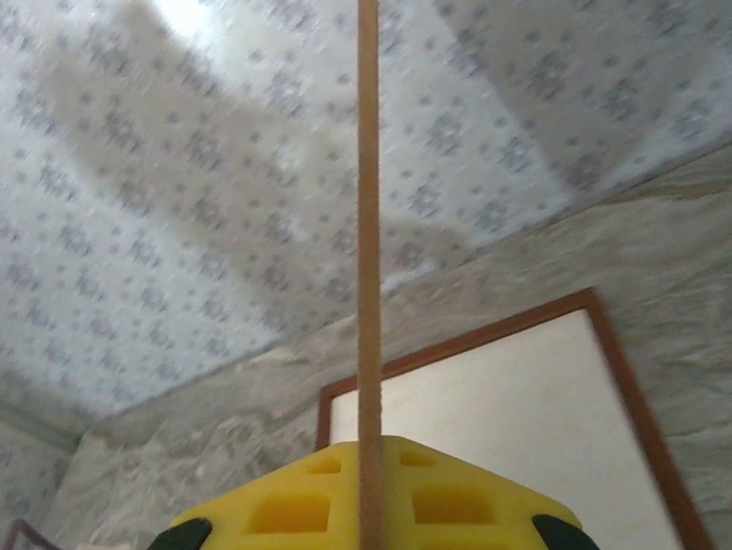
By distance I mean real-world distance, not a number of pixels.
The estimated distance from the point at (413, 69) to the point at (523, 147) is 15 cm.
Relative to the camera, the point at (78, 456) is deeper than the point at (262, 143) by 34 cm.
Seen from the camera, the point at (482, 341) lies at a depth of 54 cm.
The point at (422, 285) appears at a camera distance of 65 cm.
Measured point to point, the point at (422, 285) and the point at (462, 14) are 32 cm apart.
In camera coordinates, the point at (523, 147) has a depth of 54 cm.
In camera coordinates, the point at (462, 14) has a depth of 45 cm.
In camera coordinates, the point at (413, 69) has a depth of 48 cm.
